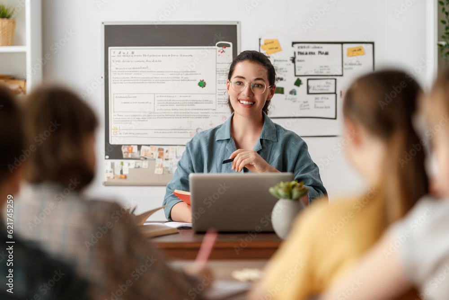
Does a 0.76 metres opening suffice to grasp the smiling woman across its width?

Yes.

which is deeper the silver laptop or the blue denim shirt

The blue denim shirt.

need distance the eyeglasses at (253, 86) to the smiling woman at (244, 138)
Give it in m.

Approximately 0.20 metres.

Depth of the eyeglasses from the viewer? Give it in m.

Approximately 2.31 metres.

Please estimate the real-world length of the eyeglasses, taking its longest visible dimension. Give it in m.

Approximately 0.15 metres.

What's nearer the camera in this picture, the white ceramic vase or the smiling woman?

The white ceramic vase.

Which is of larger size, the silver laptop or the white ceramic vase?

The silver laptop.

